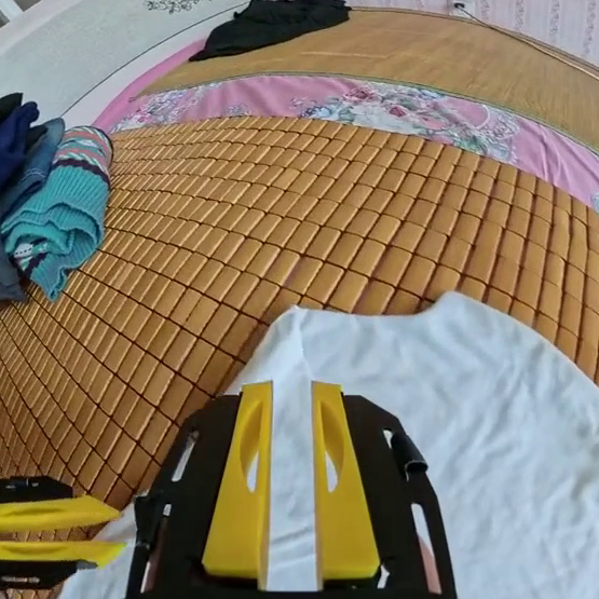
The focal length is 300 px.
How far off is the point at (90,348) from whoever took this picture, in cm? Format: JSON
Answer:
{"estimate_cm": 29.6}
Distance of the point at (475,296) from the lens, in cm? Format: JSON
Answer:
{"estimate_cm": 23.3}
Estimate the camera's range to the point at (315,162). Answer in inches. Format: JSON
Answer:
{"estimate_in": 14.4}
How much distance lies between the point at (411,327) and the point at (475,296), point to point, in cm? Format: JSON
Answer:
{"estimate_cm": 6.7}
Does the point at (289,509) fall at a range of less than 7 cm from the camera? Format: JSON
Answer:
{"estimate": false}
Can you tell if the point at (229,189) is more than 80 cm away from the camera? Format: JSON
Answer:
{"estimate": false}
